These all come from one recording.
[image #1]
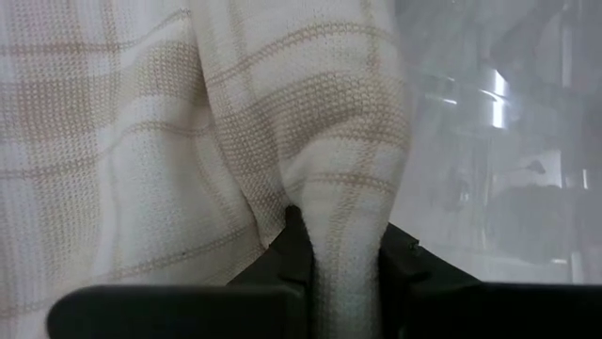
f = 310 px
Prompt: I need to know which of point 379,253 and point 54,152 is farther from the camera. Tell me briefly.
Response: Point 54,152 lies farther out.

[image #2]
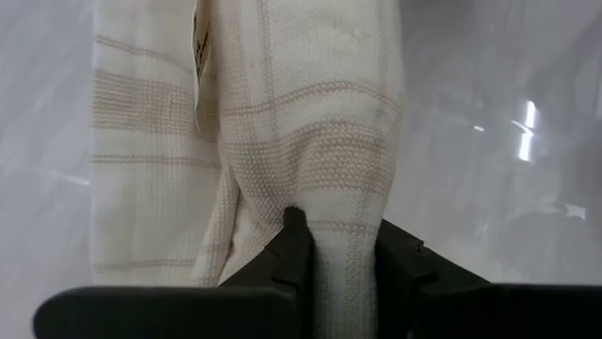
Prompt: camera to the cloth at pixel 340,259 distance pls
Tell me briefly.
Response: Roughly 0.081 meters.

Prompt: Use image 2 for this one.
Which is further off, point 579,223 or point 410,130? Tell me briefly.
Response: Point 579,223 is the more distant one.

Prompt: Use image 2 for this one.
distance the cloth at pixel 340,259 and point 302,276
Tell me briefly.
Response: roughly 0.023 meters

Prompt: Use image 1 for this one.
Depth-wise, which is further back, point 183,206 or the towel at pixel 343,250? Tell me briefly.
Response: Point 183,206 is deeper.

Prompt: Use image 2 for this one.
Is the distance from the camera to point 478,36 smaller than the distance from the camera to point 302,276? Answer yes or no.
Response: no

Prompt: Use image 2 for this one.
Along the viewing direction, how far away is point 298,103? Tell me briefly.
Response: Somewhere near 0.102 meters.

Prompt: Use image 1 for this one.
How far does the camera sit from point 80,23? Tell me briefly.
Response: It's about 0.111 meters away.

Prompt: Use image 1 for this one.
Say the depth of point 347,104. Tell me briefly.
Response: Depth: 0.088 meters.

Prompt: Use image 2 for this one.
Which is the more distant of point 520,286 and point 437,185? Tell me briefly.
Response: That would be point 437,185.

